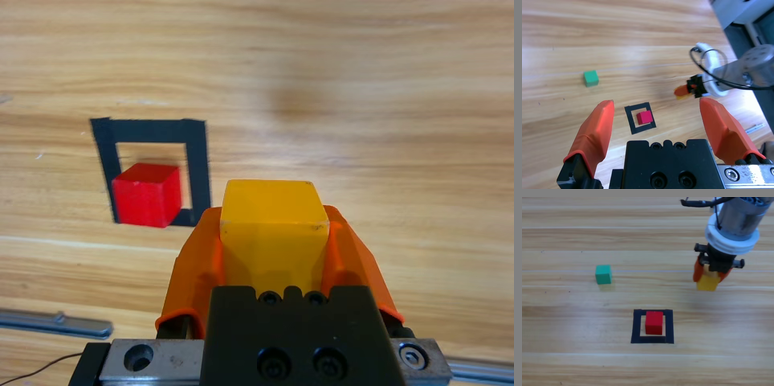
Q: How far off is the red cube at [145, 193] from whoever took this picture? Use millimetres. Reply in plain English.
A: Close to 244 mm.
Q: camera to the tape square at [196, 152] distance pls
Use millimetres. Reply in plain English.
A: It's 266 mm away.
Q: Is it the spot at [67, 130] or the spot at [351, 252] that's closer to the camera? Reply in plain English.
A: The spot at [351, 252] is nearer.
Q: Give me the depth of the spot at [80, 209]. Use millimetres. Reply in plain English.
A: Close to 310 mm.
